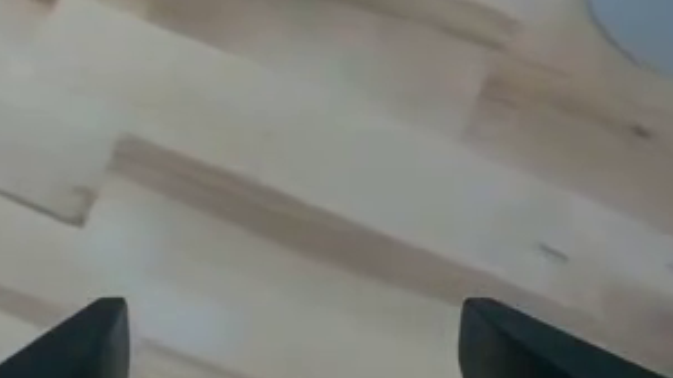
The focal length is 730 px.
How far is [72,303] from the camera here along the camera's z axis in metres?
0.283

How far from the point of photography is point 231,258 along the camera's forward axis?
291 mm

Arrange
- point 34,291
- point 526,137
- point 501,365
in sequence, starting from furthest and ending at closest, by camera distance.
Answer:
point 526,137 → point 34,291 → point 501,365

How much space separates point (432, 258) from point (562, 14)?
0.368 feet

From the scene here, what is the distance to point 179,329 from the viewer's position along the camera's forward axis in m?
0.288

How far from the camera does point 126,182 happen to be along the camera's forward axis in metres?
0.286

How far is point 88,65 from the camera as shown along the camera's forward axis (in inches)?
11.18

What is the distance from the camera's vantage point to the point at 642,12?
0.282m

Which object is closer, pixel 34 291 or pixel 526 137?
pixel 34 291

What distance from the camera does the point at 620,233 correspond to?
31.1 centimetres

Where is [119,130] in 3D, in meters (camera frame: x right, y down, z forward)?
(-0.088, -0.024, 0.285)

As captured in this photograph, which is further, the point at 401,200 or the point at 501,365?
the point at 401,200

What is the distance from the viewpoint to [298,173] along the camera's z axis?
11.59 inches

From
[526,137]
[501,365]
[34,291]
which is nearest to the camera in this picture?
[501,365]

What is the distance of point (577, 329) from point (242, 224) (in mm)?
144

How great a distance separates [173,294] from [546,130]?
0.166 meters

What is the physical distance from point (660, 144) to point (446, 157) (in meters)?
0.088

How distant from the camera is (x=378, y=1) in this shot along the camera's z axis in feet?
0.982

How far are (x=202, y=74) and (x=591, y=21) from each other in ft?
0.524

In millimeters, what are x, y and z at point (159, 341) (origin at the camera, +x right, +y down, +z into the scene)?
(-72, 62, 287)

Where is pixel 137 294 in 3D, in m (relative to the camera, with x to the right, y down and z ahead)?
(-0.081, 0.043, 0.286)

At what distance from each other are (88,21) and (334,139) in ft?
0.363
